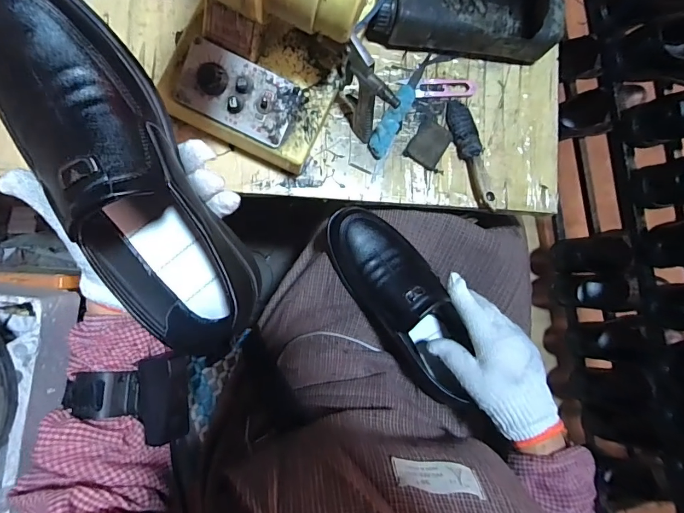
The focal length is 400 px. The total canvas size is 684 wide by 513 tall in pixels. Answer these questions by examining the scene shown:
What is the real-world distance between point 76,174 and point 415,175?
374mm

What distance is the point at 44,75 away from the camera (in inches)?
9.35

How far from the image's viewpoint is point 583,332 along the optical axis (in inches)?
36.64

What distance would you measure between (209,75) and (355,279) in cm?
25.9

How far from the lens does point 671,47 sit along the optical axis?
0.750m

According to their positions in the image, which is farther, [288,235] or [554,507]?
[288,235]

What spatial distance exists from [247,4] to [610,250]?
91.6cm

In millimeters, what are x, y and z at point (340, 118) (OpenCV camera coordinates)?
(-2, -170, 495)

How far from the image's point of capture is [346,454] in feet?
0.952

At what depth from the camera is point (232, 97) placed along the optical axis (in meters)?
0.392

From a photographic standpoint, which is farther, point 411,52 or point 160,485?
point 411,52

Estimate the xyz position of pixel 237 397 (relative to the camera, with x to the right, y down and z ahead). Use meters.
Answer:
(-0.120, 0.162, 0.461)

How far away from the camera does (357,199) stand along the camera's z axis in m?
0.493

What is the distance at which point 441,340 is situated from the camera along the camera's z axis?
1.428 feet

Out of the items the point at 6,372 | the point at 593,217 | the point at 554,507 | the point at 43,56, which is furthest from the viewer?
the point at 593,217

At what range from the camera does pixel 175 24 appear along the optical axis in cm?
46.8

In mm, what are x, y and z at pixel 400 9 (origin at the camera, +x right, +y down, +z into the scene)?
(66, -276, 448)

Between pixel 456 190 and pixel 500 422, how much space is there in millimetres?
274

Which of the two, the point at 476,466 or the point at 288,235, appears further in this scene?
the point at 288,235

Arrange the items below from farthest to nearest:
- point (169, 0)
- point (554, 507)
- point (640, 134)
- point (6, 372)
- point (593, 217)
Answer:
point (593, 217) → point (640, 134) → point (6, 372) → point (169, 0) → point (554, 507)

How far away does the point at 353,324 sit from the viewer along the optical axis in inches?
19.65

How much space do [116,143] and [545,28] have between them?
0.487 m

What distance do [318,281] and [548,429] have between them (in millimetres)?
289
